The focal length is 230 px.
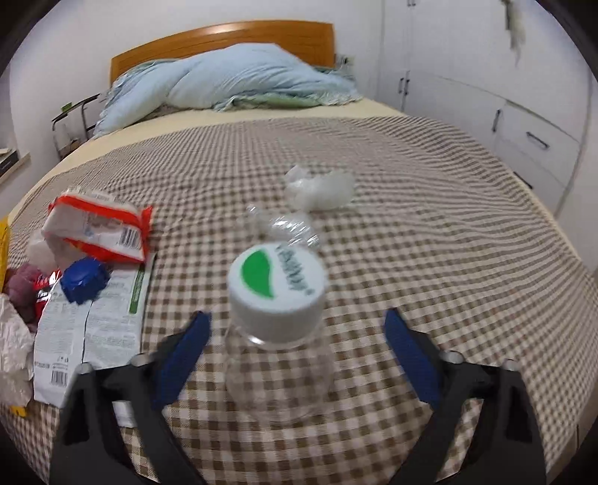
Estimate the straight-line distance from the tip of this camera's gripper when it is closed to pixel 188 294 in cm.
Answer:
10.1

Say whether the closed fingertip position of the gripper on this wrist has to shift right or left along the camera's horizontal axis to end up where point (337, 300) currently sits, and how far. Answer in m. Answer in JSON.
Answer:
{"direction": "right", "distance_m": 0.030}

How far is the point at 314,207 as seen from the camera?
22.5cm

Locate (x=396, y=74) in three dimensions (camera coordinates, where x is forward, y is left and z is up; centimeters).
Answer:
(126.4, -75.4, 132.1)

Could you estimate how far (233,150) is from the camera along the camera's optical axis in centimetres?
39.9

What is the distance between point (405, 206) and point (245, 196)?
0.201 m

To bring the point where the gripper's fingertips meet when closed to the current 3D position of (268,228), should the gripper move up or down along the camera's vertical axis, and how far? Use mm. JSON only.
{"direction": "up", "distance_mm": 55}

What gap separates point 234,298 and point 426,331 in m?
0.154

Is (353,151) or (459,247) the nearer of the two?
(459,247)

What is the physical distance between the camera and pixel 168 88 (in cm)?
83.1

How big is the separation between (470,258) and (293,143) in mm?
366

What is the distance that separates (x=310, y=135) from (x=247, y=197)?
0.917 feet

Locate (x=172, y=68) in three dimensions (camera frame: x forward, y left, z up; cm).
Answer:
(80.1, 65.7, 94.4)

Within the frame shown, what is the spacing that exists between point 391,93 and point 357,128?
4.593 feet

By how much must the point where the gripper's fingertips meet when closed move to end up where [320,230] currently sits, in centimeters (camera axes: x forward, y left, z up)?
(9.9, -2.2, 5.4)

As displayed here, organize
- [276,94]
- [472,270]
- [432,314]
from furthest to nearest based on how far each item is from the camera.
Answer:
[276,94], [472,270], [432,314]

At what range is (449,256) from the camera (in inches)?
8.08

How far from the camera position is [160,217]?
24.8 cm

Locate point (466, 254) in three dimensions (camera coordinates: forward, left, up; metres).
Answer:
(0.207, -0.189, -0.008)

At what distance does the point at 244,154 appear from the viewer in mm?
379

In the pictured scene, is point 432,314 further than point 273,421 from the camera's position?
Yes

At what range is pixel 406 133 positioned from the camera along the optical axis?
0.481 metres

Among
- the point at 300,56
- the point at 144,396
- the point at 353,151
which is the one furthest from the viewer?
the point at 300,56

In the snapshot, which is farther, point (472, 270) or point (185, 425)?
point (472, 270)

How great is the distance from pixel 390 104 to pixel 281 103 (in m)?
1.247

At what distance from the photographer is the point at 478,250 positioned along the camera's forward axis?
0.212 meters

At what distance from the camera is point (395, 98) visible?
1387mm
